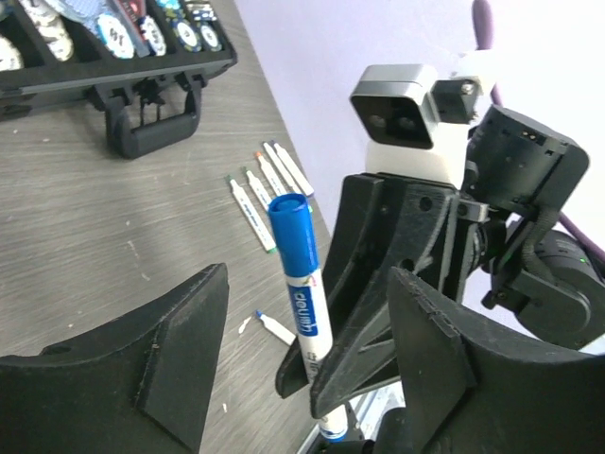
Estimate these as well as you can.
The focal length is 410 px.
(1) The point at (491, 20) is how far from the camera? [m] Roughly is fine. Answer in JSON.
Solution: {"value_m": 0.22}
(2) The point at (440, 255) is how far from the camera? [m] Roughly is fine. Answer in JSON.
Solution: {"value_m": 0.20}
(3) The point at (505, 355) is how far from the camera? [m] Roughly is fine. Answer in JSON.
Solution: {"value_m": 0.07}
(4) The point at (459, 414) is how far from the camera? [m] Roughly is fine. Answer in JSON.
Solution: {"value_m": 0.08}
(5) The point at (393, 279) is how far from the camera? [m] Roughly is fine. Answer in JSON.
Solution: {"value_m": 0.14}
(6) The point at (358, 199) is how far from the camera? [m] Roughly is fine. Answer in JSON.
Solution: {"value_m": 0.22}
